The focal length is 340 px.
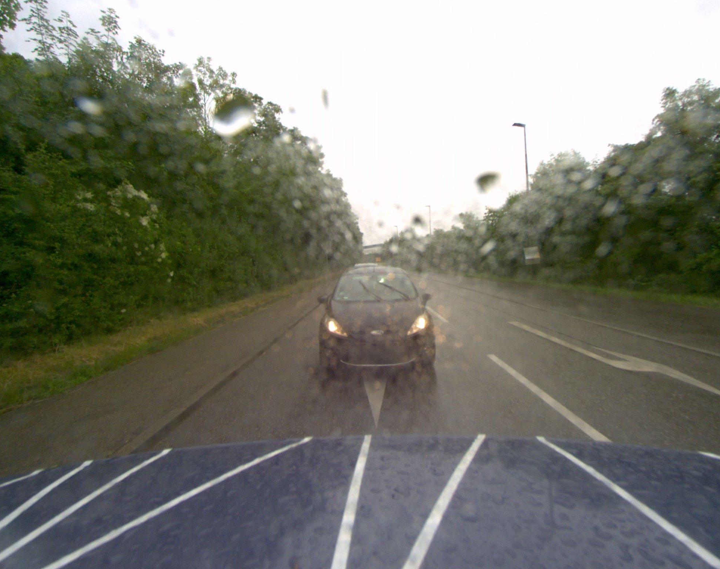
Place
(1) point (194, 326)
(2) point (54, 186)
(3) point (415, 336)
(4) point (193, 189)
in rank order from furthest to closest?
1. (4) point (193, 189)
2. (1) point (194, 326)
3. (2) point (54, 186)
4. (3) point (415, 336)

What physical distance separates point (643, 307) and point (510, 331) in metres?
5.87

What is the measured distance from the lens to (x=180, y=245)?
9.24 meters

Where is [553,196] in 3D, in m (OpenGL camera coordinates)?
(10.02, 4.54, -16.83)

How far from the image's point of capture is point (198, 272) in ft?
33.9

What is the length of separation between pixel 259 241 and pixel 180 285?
800 cm

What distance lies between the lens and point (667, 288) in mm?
11715

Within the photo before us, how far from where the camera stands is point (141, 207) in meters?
7.73

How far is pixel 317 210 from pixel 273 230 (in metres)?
6.48

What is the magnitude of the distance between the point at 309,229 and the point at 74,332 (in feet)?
79.4

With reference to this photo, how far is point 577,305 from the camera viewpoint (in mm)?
10854

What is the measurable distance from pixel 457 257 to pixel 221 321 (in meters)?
35.3

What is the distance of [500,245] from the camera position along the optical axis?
3009cm

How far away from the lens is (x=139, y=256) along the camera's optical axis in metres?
7.77

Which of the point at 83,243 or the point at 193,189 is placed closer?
the point at 83,243

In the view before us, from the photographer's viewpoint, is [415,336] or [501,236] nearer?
[415,336]

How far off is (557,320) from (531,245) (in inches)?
535

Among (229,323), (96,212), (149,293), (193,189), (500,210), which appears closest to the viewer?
(96,212)

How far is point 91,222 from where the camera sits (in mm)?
6867

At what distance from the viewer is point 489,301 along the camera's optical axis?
1263cm

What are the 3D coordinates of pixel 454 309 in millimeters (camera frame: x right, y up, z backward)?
(3214, -824, -11372)

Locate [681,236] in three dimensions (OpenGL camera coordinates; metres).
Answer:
(11.74, 1.75, -11.83)

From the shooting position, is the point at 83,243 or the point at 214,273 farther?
the point at 214,273
